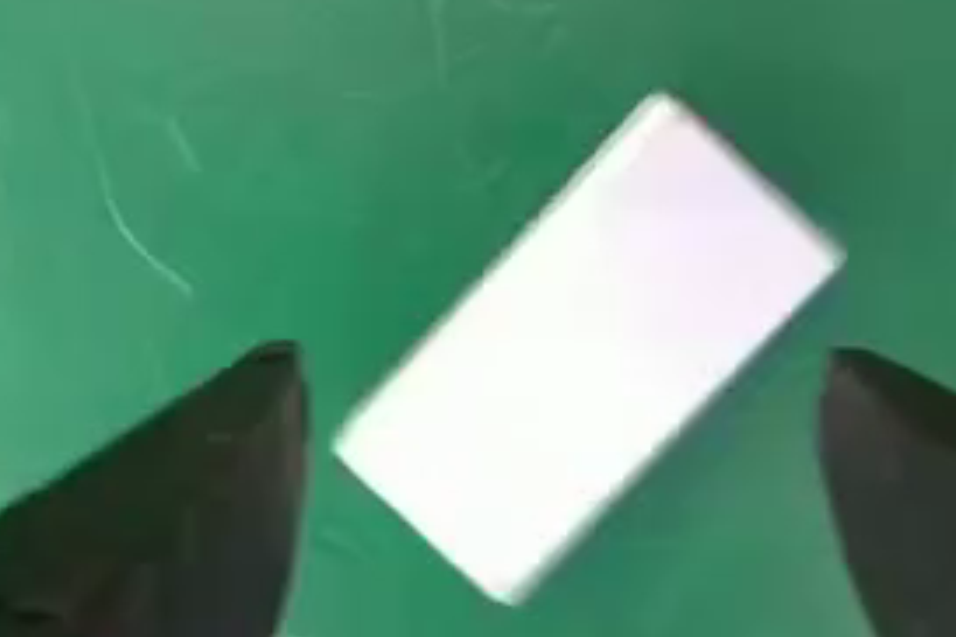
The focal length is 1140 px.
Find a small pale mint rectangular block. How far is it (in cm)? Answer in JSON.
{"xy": [586, 344], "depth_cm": 13.6}
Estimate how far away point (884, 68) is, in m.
0.14
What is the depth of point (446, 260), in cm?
15.0
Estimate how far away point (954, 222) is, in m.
0.15
